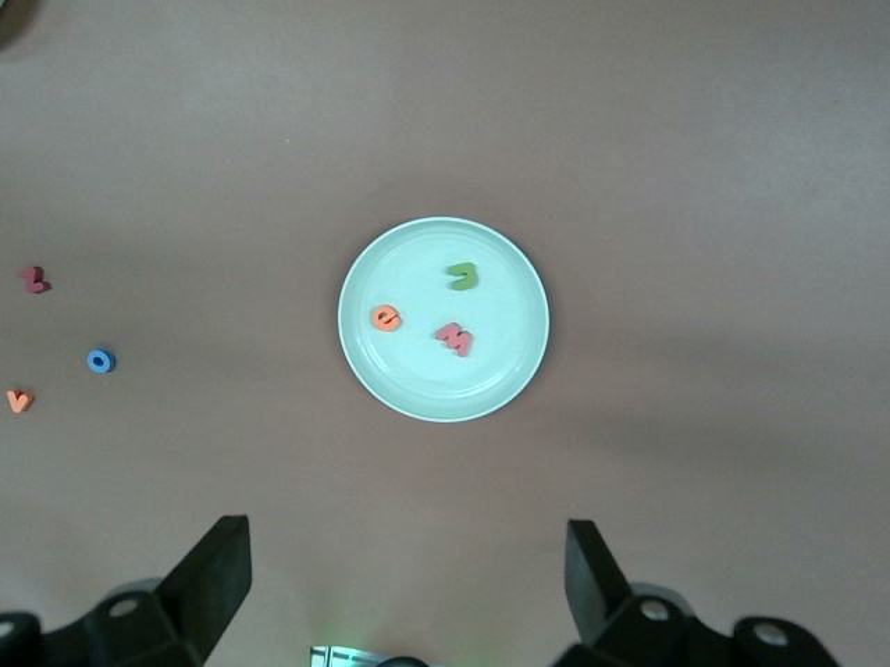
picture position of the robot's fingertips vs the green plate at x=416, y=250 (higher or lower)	lower
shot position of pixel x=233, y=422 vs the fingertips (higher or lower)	higher
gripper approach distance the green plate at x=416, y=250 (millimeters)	357
